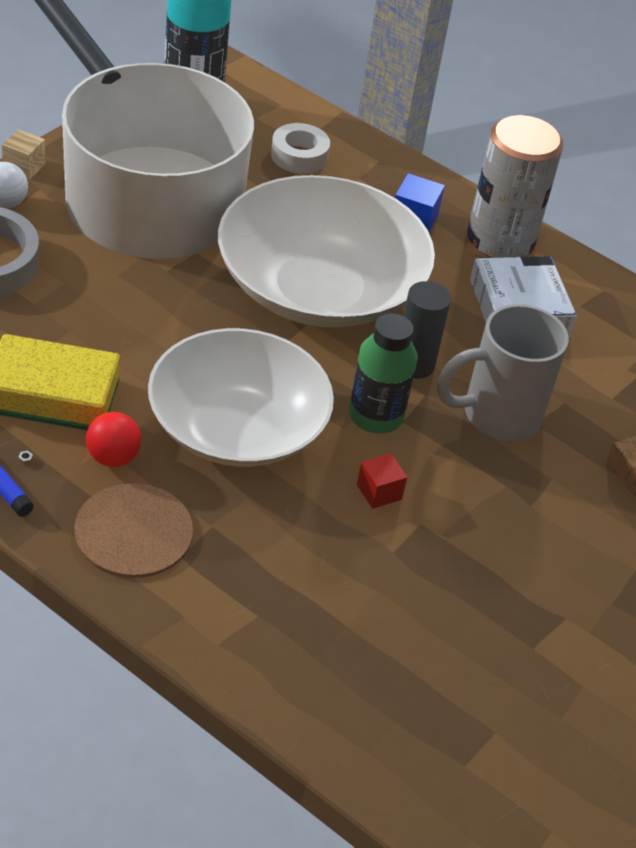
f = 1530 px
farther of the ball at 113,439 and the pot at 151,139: The pot.
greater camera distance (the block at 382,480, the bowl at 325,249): The bowl.
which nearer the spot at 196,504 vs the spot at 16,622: The spot at 196,504.
